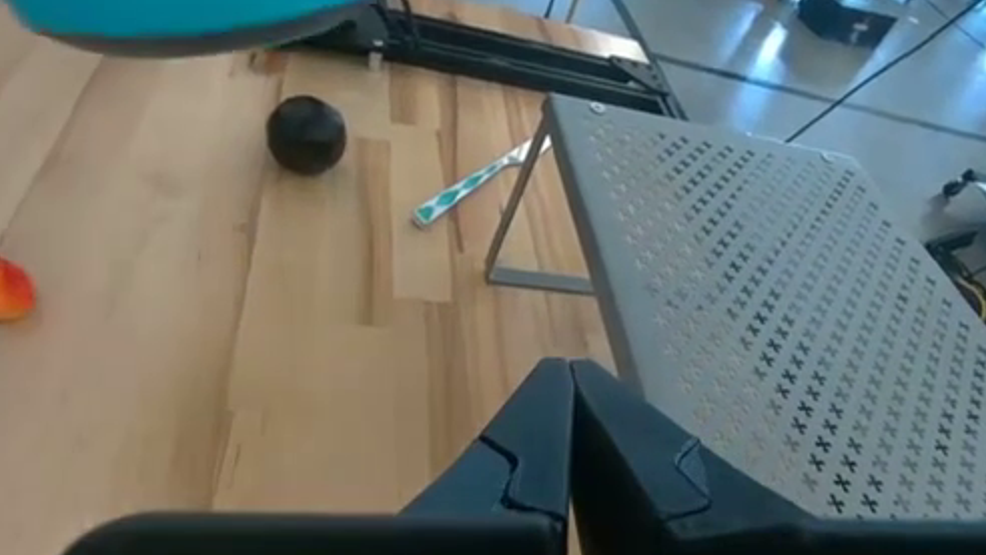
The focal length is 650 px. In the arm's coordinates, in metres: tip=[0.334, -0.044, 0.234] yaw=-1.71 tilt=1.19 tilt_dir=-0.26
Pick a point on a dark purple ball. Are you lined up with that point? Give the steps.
Dark purple ball: at (305, 135)
Going straight down, the gripper lands: below the picture
Offset right in the picture ≈ -0.107 m
Offset up in the picture ≈ 0.341 m
Picture right, in the arm's axes = (cos(yaw), sin(yaw)) = (cos(-1.71), sin(-1.71)) = (-0.139, -0.990)
Picture up, in the arm's axes = (-sin(yaw), cos(yaw)) = (0.990, -0.139)
Move = offset right · picture right + offset up · picture up = -0.107 · (-0.139, -0.990) + 0.341 · (0.990, -0.139) = (0.352, 0.059) m
Goal = tip + move = (0.334, -0.044) + (0.352, 0.059) = (0.686, 0.015) m
Distance to move = √(0.352² + 0.059²) = 0.357 m
Lined up (within 0.02 m)? 0.357 ≥ 0.02, so no
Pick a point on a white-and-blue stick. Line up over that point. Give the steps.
White-and-blue stick: at (469, 183)
Going straight down, the gripper lands: below the picture
Offset right in the picture ≈ 0.020 m
Offset up in the picture ≈ 0.374 m
Picture right, in the arm's axes = (cos(yaw), sin(yaw)) = (cos(-1.71), sin(-1.71)) = (-0.139, -0.990)
Picture up, in the arm's axes = (-sin(yaw), cos(yaw)) = (0.990, -0.139)
Move = offset right · picture right + offset up · picture up = 0.020 · (-0.139, -0.990) + 0.374 · (0.990, -0.139) = (0.367, -0.072) m
Goal = tip + move = (0.334, -0.044) + (0.367, -0.072) = (0.701, -0.116) m
Distance to move = √(0.367² + (-0.072)²) = 0.374 m
Already lined up (within 0.02 m)? 0.374 ≥ 0.02, so no
